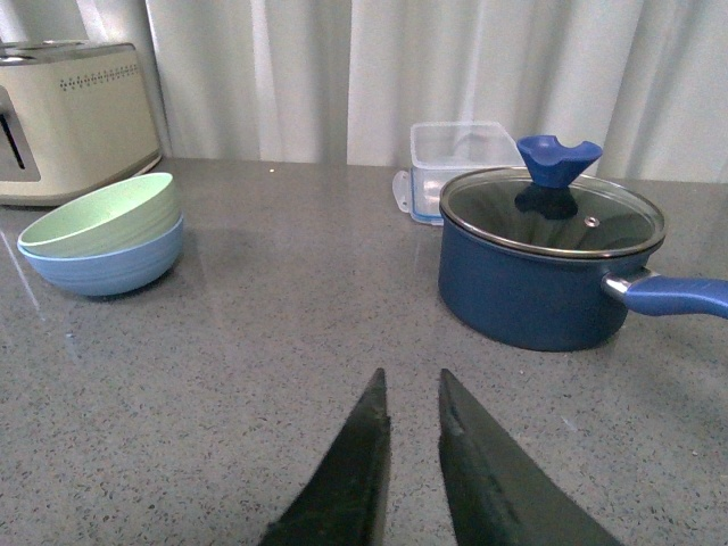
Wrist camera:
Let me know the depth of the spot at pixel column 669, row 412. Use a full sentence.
From the viewpoint of this photo, the spot at pixel column 669, row 412 is 11.5 inches away.

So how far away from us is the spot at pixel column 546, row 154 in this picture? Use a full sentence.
Looking through the camera, the spot at pixel column 546, row 154 is about 13.4 inches away.

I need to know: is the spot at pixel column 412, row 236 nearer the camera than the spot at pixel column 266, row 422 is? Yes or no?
no

